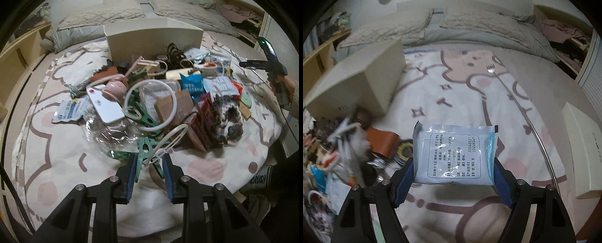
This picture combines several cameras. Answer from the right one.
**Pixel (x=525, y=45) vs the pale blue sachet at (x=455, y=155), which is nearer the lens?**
pale blue sachet at (x=455, y=155)

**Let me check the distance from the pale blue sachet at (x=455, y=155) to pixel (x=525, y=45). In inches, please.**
37.1

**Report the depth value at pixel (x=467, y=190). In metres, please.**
0.143

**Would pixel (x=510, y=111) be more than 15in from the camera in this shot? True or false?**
False.

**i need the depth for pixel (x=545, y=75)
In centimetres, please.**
41.3

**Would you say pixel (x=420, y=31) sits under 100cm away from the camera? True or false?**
True.

